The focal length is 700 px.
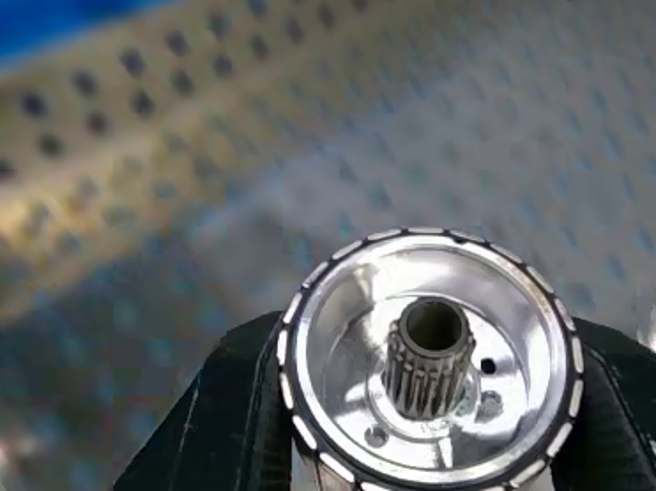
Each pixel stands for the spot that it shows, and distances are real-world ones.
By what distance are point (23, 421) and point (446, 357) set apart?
12.3 cm

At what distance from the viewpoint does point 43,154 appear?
0.648 ft

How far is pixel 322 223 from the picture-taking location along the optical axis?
0.663 ft

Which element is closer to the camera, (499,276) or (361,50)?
(499,276)

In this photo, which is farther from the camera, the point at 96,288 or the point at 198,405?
the point at 96,288

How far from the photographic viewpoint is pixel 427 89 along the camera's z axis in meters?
0.24

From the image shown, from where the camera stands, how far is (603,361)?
78 mm

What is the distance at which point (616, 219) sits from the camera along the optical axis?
207 millimetres

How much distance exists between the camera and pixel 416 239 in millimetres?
92

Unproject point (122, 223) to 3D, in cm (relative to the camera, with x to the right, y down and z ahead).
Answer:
(-5.9, -0.6, 20.0)

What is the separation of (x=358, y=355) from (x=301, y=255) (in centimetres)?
10.7

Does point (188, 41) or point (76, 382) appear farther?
point (188, 41)

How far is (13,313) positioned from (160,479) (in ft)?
0.43

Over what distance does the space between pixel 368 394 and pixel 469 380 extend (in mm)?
13

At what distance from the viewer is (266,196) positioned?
20.8 cm

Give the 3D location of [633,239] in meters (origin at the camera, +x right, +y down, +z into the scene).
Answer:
(0.090, -0.002, 0.203)

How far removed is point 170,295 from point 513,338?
11.7 centimetres

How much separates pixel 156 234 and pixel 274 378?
124 millimetres

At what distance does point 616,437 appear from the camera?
7.1 cm

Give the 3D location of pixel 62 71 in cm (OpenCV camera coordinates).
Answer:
(-7.1, -4.7, 18.8)

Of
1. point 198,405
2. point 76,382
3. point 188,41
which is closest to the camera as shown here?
point 198,405

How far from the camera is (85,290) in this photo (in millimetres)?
185

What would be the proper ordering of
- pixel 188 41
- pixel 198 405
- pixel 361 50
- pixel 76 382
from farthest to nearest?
pixel 361 50 → pixel 188 41 → pixel 76 382 → pixel 198 405
